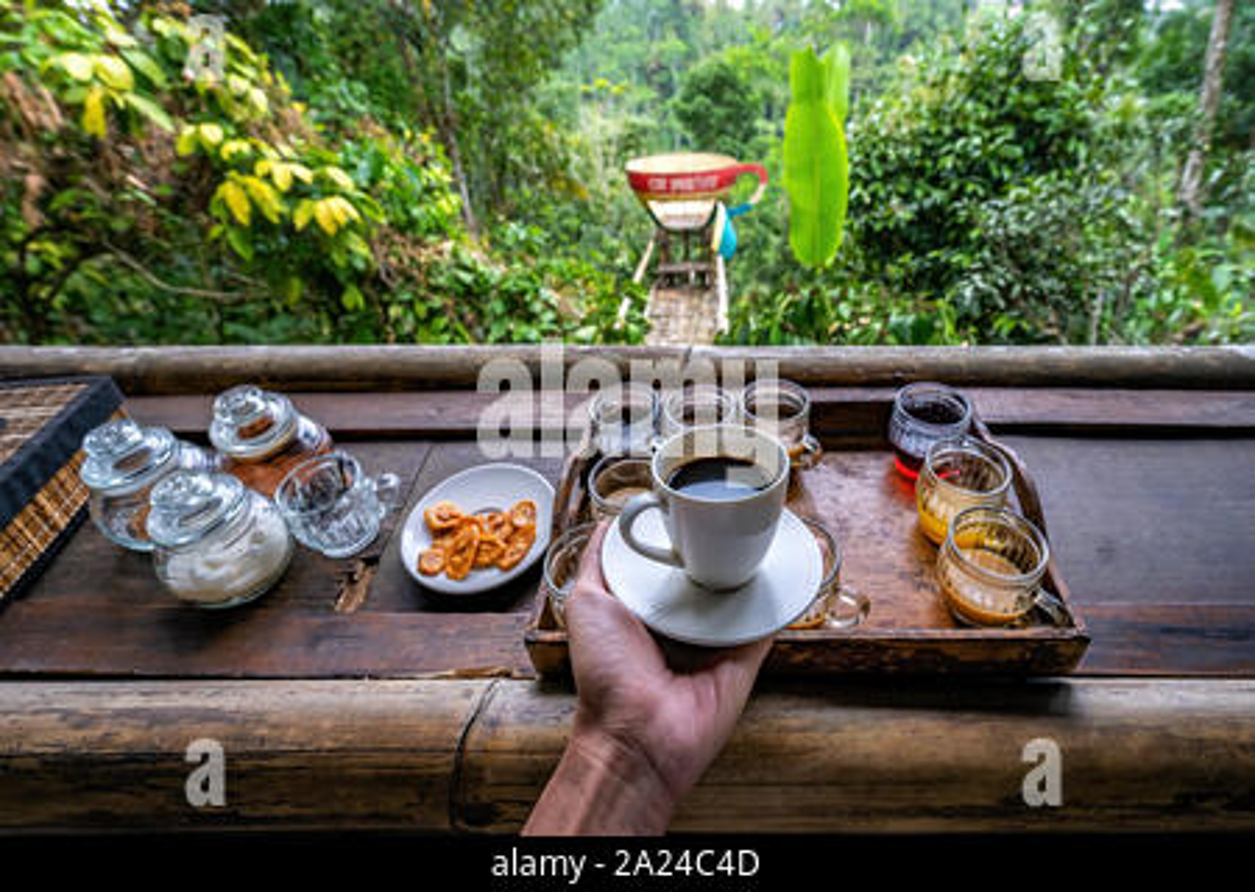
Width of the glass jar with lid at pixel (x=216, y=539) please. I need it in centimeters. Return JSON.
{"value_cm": 9.7}
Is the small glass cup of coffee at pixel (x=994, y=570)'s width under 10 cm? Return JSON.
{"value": true}
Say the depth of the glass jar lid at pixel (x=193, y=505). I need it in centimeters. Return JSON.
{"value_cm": 53.0}
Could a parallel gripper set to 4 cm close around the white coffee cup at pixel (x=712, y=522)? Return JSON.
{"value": false}
